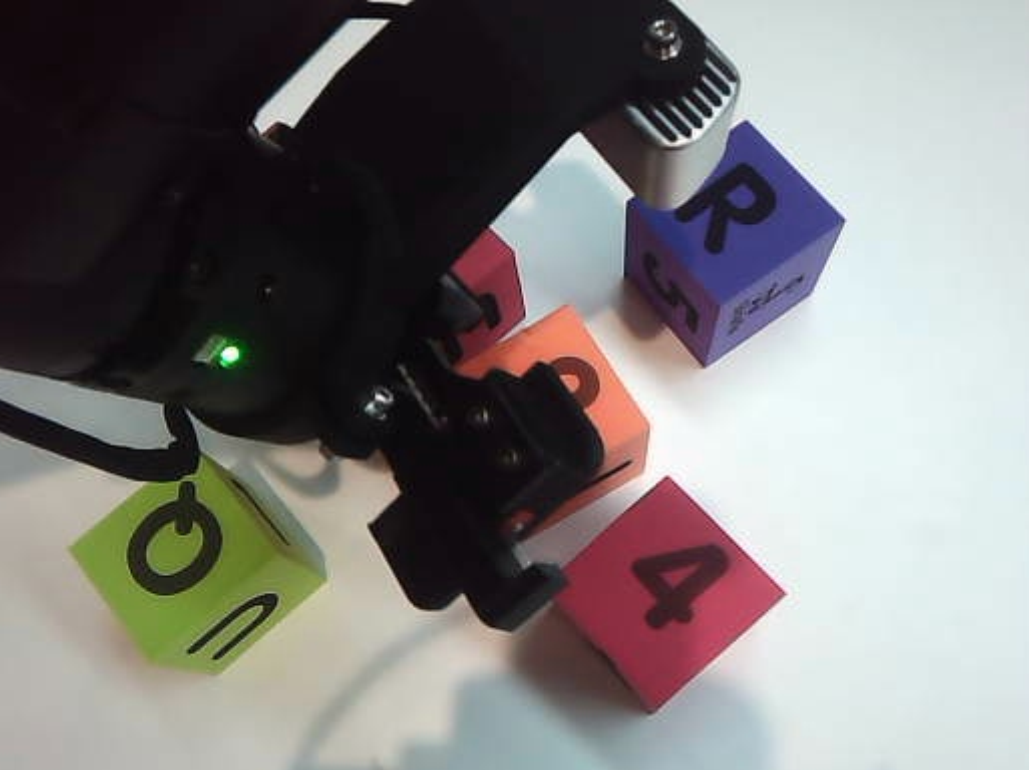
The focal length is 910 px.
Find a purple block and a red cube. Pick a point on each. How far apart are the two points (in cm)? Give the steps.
Purple block: at (723, 261), depth ~ 29.8 cm
Red cube: at (664, 590), depth ~ 27.1 cm
Gap across the image ~ 10.7 cm
Depth gap = 29.8 - 27.1 = 2.7 cm
Distance = sqrt(gap across the image**2 + depth gap**2) = sqrt(10.7**2 + 2.7**2) = 11.0 cm
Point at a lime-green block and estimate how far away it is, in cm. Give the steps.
Pixel: (201, 570)
Edge pixels: (141, 490), (260, 636)
Size in pixels = sqrt((260 - 141)**2 + (636 - 490)**2) = 188 px
Physical size ~ 6.5 cm
Depth = focal length * physical size / size in pixels = 910 * 6.5 / 188 = 31.5 cm
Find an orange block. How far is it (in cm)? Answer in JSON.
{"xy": [562, 341], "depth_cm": 29.6}
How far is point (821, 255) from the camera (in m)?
0.31
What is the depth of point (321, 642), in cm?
32.9
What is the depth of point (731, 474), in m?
0.33
